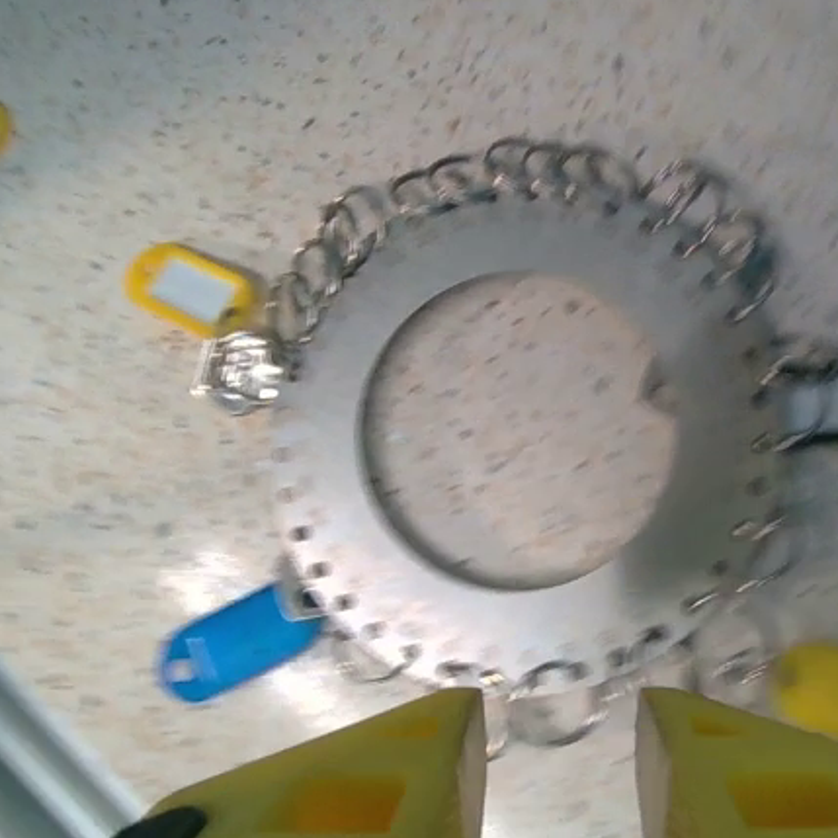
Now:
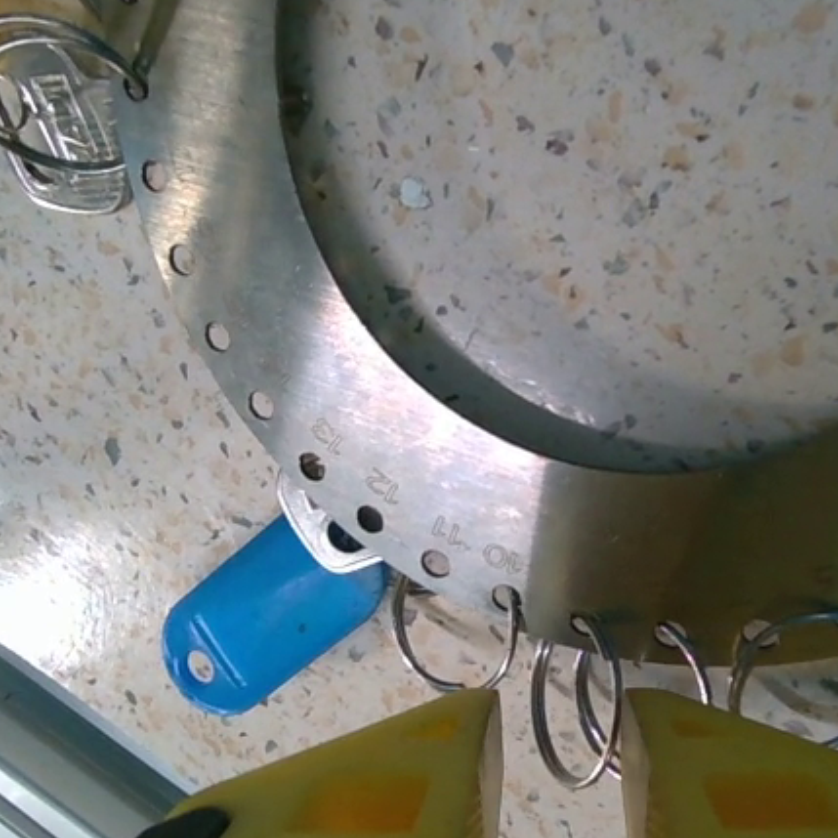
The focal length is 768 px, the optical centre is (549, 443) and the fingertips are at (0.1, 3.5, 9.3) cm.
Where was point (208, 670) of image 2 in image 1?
[191, 672]
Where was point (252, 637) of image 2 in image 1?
[227, 654]
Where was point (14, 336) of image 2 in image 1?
[127, 454]
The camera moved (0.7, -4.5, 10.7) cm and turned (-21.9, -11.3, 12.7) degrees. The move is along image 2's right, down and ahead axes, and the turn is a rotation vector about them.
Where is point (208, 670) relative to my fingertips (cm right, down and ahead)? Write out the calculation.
Same point in image 1: (191, 672)
Lens distortion: small
Without the rotation = (191, 672) rotated by (21.9, 11.3, -12.7) degrees = (396, 418)
Parallax in y = 418 − 670 = -252 px
Pixels from centre = 418 − 443 = -25 px
Depth = (focal length × move down − pixels from centre × move ahead) / parallax = (768 × (-4.5) − (-25) × 10.7) / (-252) = (-3456 − (-267.5)) / (-252) = -3188.5 / (-252) = 12.7 cm
Right of the camera = (x − centre x) × depth / focal length = (208 − 549) × 12.7 / 768 = -5.6 cm
Down from the camera = (y − centre y) × depth / focal length = (670 − 443) × 12.7 / 768 = 3.8 cm
Offset = (right, down, depth) − fingertips = (-5.6, 3.8, 12.7) − (0.1, 3.5, 9.3) = (-5.7, 0.3, 3.4) cm
Between the fingers? no
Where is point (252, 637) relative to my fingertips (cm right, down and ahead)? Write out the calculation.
Same point in image 1: (227, 654)
Lens distortion: small
Without the rotation = (227, 654) rotated by (21.9, 11.3, -12.7) degrees = (420, 397)
Parallax in y = 397 − 637 = -240 px
Pixels from centre = 397 − 443 = -46 px
Depth = (focal length × move down − pixels from centre × move ahead) / parallax = (768 × (-4.5) − (-46) × 10.7) / (-240) = (-3456 − (-492.2)) / (-240) = -2963.8 / (-240) = 12.3 cm
Right of the camera = (x − centre x) × depth / focal length = (252 − 549) × 12.3 / 768 = -4.8 cm
Down from the camera = (y − centre y) × depth / focal length = (637 − 443) × 12.3 / 768 = 3.1 cm
Offset = (right, down, depth) − fingertips = (-4.8, 3.1, 12.3) − (0.1, 3.5, 9.3) = (-4.9, -0.4, 3.0) cm
Between the fingers? no
